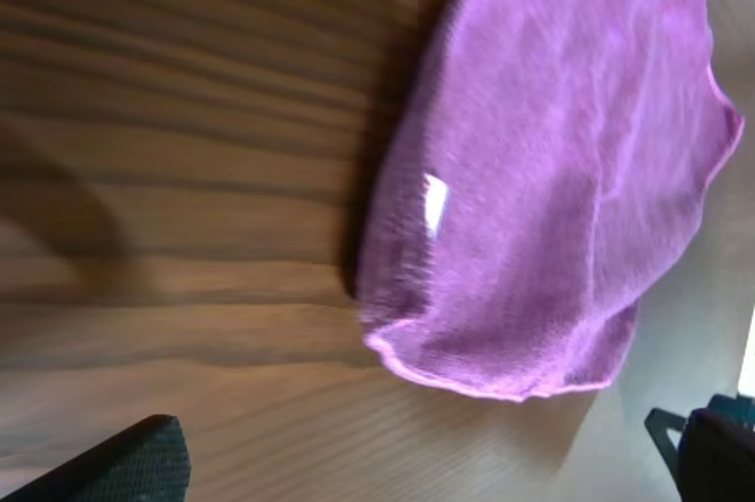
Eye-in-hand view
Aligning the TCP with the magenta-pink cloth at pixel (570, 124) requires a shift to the right.
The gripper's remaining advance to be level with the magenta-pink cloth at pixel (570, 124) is 17.6 cm.
